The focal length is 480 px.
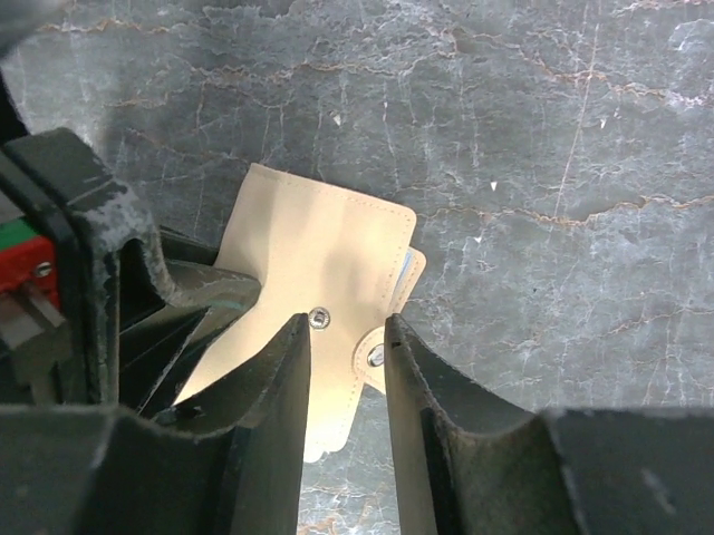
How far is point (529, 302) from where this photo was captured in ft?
0.729

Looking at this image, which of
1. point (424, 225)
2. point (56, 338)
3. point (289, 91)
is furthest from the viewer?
point (424, 225)

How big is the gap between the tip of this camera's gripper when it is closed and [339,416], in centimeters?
7.2

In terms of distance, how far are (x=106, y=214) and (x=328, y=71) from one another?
14.1 cm

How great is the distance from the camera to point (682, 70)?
21.5 cm

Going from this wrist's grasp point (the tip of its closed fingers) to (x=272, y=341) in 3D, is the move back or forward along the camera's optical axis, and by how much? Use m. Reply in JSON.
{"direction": "back", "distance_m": 0.031}

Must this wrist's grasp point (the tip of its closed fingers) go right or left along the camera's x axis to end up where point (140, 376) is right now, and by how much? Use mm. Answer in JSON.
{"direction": "left", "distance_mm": 55}

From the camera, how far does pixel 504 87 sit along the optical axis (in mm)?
200

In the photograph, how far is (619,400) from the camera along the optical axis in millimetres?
238

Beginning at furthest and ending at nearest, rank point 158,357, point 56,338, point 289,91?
point 289,91 → point 158,357 → point 56,338

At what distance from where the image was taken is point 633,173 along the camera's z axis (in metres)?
0.220

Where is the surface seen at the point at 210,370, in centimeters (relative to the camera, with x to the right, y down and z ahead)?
(-5.9, 4.2, 19.3)

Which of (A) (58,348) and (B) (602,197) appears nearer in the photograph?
(A) (58,348)

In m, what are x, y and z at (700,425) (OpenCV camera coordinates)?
(0.024, 0.011, 0.034)

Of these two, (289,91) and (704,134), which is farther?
(704,134)

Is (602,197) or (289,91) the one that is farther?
(602,197)

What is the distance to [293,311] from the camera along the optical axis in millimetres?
192

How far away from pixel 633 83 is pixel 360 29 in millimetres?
123

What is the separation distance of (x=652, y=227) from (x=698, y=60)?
0.076 meters

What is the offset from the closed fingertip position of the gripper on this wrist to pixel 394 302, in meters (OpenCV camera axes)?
(0.019, -0.002, 0.054)

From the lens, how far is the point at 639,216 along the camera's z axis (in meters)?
0.225

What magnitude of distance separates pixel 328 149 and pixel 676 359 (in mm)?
206

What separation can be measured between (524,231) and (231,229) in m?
0.126

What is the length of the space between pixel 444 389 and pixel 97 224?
0.205ft

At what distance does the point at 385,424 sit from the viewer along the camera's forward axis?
0.220 metres

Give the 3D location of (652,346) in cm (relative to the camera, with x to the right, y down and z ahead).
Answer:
(14.8, 3.9, 24.1)

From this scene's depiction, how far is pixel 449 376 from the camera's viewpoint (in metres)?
0.096
